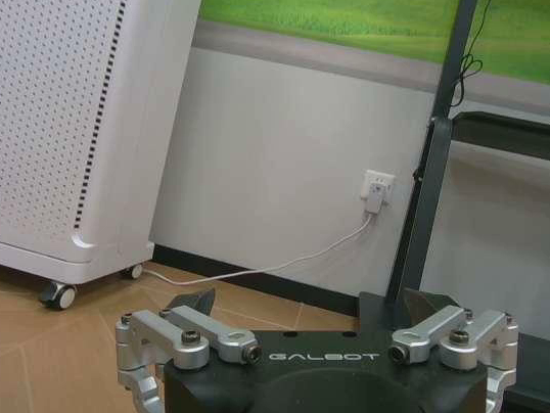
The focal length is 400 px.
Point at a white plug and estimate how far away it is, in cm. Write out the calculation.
Pixel: (378, 188)
Edge pixels: (372, 213), (379, 182)
Apparent size = √((379 - 372)² + (213 - 182)²) = 32 px
Actual size ≈ 9.1 cm
Depth = focal length · actual size / apparent size = 400 · 9.1 / 32 = 113.8 cm
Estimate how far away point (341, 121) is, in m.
1.184
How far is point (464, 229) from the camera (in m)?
1.153
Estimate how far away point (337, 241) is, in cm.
119.8
